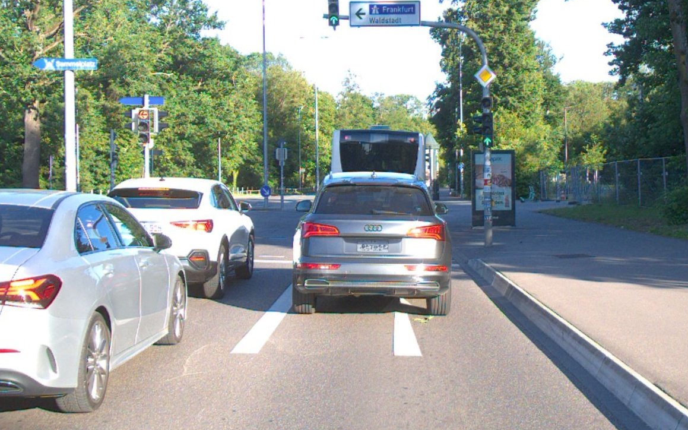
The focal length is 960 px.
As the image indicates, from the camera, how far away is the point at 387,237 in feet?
34.1

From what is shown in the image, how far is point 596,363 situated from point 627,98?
3708cm

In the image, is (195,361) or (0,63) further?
(0,63)

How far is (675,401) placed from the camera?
608 centimetres

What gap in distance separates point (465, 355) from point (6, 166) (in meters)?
66.0

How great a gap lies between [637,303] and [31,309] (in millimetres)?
7111

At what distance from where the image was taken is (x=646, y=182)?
130ft

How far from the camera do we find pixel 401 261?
10.4m

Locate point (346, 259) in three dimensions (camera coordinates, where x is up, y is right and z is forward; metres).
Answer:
(-0.46, 0.03, 10.44)

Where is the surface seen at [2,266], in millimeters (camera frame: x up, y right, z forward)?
(-289, -2032, 5864)

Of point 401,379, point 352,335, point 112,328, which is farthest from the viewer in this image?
point 352,335

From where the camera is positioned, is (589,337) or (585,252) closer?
(589,337)

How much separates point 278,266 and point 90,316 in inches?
446

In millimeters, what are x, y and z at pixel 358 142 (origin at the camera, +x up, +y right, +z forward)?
(1796, 386, 24718)

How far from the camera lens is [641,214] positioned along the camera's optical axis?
31.3 meters

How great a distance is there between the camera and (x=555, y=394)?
23.2 ft

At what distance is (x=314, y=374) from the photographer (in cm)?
784

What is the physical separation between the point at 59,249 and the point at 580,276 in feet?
30.3

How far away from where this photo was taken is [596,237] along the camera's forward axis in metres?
23.4

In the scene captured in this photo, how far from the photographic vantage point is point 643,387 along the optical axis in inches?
263

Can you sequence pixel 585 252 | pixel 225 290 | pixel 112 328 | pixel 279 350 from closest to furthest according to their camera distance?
pixel 112 328
pixel 279 350
pixel 225 290
pixel 585 252

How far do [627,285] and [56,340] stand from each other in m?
8.69
